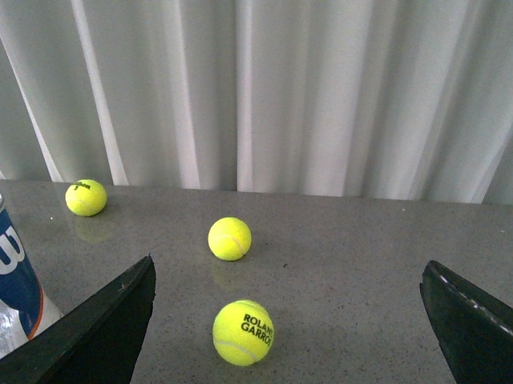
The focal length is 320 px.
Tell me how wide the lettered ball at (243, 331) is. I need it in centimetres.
about 6.5 centimetres
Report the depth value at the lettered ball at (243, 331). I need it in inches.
about 13.0 inches
